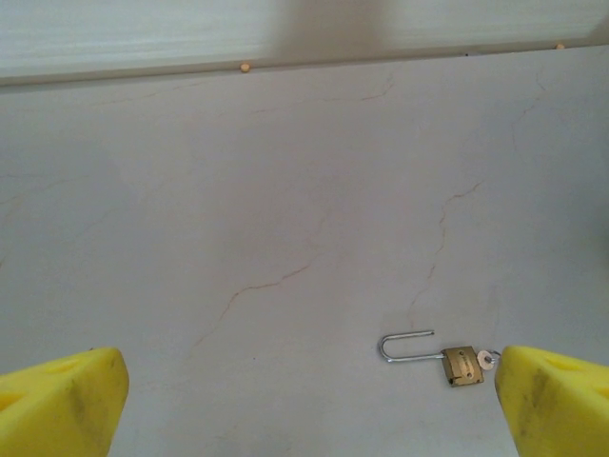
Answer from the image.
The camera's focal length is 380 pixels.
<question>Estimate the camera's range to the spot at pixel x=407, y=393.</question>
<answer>The distance between the lens and the spot at pixel x=407, y=393 is 11.9 inches.</answer>
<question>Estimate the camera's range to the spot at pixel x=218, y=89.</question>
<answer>The distance between the lens and the spot at pixel x=218, y=89 is 18.1 inches.</answer>
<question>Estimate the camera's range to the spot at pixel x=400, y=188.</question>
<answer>The distance between the lens and the spot at pixel x=400, y=188 is 16.0 inches.</answer>
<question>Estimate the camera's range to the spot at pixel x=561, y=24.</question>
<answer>The distance between the lens and the spot at pixel x=561, y=24 is 21.9 inches.</answer>
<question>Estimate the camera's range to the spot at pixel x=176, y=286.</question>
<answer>The distance between the lens and the spot at pixel x=176, y=286 is 13.1 inches.</answer>
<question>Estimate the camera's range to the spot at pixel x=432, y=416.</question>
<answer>The distance between the lens and the spot at pixel x=432, y=416 is 11.6 inches.</answer>
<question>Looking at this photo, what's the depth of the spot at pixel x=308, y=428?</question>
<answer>The depth of the spot at pixel x=308, y=428 is 11.2 inches.</answer>
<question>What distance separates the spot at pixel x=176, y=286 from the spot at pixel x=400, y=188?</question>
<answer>Measured in 3D, the distance from the spot at pixel x=176, y=286 to the spot at pixel x=400, y=188 is 9.8 inches.</answer>
